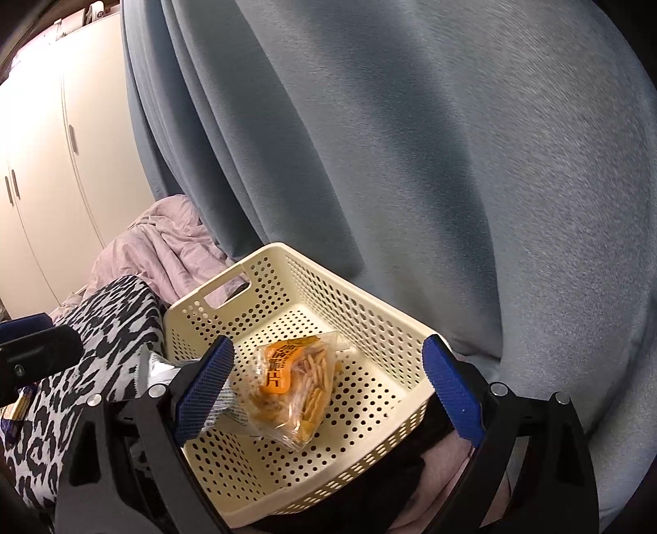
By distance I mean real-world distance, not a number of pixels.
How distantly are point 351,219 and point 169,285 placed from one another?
2.033 feet

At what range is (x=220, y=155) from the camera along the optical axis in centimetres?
32.8

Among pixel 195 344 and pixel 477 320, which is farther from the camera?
pixel 195 344

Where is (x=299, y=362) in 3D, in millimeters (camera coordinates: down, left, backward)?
(82, 24, -213)

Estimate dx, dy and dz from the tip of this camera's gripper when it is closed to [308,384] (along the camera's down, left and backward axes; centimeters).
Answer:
(6.0, 1.6, -6.8)

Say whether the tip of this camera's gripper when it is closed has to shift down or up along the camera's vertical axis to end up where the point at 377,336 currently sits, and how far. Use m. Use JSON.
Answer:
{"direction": "down", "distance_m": 0.022}

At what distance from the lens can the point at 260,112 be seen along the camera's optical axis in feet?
0.882

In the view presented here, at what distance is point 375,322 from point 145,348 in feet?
0.667

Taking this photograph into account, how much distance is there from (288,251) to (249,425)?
21.3 cm

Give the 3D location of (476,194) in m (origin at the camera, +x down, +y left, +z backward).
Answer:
(-0.059, -0.118, -0.168)

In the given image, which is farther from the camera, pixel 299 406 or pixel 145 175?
pixel 145 175

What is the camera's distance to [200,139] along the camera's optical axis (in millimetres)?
345

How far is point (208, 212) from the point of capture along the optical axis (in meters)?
0.408

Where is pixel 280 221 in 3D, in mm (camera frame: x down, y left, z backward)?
(-67, 63, -346)

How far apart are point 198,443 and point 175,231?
2.889 ft

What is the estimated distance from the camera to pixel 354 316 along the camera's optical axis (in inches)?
9.11

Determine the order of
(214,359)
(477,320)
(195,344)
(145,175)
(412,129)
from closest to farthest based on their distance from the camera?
(214,359) < (412,129) < (477,320) < (195,344) < (145,175)

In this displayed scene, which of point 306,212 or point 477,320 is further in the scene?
point 306,212

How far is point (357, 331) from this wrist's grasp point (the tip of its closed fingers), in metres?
0.121

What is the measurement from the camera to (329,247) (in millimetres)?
376

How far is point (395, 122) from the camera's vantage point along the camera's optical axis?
0.487 ft

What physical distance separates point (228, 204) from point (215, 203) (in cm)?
2.5

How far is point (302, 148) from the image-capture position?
30.1cm

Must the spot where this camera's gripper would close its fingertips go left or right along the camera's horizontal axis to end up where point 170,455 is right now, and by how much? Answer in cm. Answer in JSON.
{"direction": "left", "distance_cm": 4.1}

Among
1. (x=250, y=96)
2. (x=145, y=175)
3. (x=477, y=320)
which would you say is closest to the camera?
(x=477, y=320)

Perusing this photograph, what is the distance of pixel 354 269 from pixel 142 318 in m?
0.310

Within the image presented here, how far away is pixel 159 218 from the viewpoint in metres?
0.922
